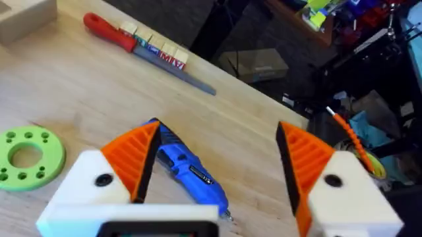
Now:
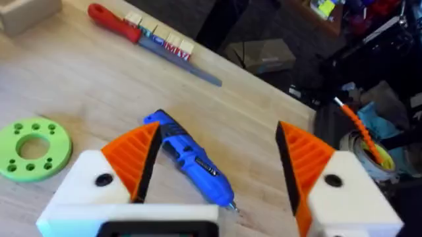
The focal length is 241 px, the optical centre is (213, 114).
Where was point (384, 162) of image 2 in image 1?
[376, 170]
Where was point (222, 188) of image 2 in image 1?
[216, 196]
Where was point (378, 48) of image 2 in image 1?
[367, 58]
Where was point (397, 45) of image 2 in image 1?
[386, 56]
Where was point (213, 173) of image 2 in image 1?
[207, 181]
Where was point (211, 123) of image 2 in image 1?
[205, 131]
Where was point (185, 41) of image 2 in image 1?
[180, 50]
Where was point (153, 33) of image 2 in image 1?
[148, 42]
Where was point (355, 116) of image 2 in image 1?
[346, 125]
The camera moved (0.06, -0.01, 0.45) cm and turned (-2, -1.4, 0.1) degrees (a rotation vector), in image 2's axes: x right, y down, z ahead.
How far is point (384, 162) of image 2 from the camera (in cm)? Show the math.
Same point in image 1: (376, 170)
Lens distortion: small
With the camera's turn undone = (376, 170) rotated by (2, 1.4, -0.1) degrees = (384, 162)
Disparity in x = 384 − 384 = 0 px, too small to triangulate
Depth by eye ≈ 55.5 cm
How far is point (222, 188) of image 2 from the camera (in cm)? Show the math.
Same point in image 1: (216, 196)
Lens distortion: small
With the camera's turn undone = (216, 196) rotated by (2, 1.4, -0.1) degrees = (222, 187)
Disparity in y = 187 − 188 = -1 px, too small to triangulate
Depth by eye ≈ 40.2 cm
